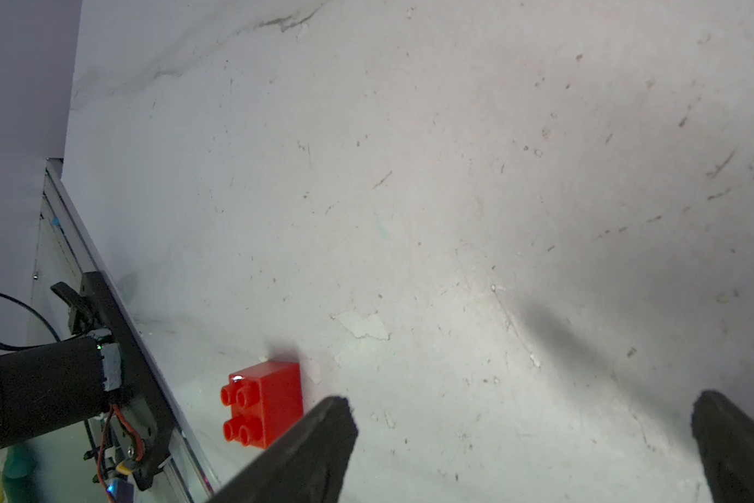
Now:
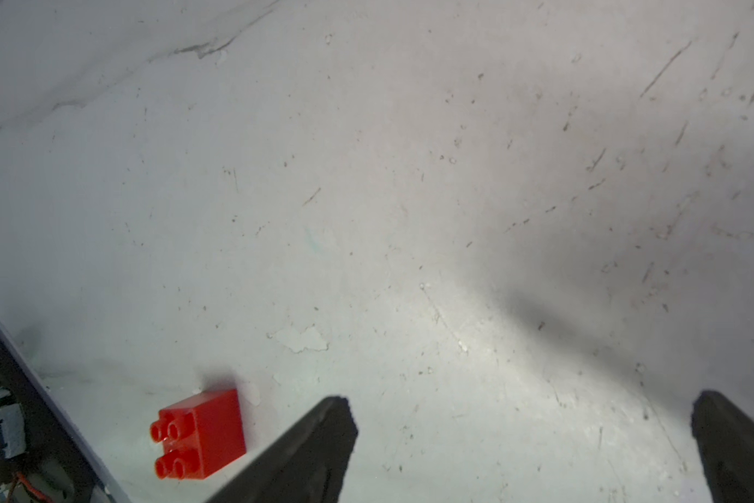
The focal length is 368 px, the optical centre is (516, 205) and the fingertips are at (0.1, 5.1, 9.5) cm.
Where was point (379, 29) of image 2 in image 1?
[465, 2]
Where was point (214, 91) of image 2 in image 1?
[293, 65]
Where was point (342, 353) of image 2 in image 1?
[404, 346]
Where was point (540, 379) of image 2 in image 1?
[625, 414]
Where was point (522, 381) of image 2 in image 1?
[603, 411]
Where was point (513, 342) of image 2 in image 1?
[595, 366]
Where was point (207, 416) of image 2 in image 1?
[271, 388]
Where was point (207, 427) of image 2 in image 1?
[270, 399]
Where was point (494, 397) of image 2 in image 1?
[567, 423]
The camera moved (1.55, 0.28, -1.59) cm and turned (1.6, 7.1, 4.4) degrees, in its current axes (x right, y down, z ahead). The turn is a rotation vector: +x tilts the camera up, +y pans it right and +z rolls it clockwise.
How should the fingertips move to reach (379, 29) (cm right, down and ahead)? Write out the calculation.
Match in image 1: (465, 2)
Lens distortion: small
Without the rotation = (465, 2) rotated by (-1.6, -7.1, -4.4) degrees = (403, 16)
Shift in x = 403 − 379 = 24 px
Pixels from centre = 403 − 516 = -113 px
Depth = (focal length × move right − pixels from centre × move ahead) / shift = (368 × 1.55 − (-113) × (-1.59)) / 24 = (570.4 − 179.67) / 24 = 390.73 / 24 = 16.3 cm
Right of the camera ≈ -6.0 cm
Down from the camera ≈ -7.2 cm
Offset = (right, down, depth) − fingertips = (-6.0, -7.2, 16.3) − (0.1, 5.1, 9.5) = (-6.1, -12.3, 6.8) cm
Would closing now pinch that exact spot? no
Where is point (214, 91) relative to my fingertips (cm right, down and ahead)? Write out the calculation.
Match in image 1: (293, 65)
Lens distortion: small
Without the rotation = (293, 65) rotated by (-1.6, -7.1, -4.4) degrees = (217, 85)
Shift in y = 85 − 91 = -6 px, too small to triangulate
Depth by eye ≈ 19.7 cm
Right of the camera ≈ -16.2 cm
Down from the camera ≈ -5.7 cm
Offset = (right, down, depth) − fingertips = (-16.2, -5.7, 19.7) − (0.1, 5.1, 9.5) = (-16.3, -10.8, 10.2) cm
Would closing now pinch that exact spot? no
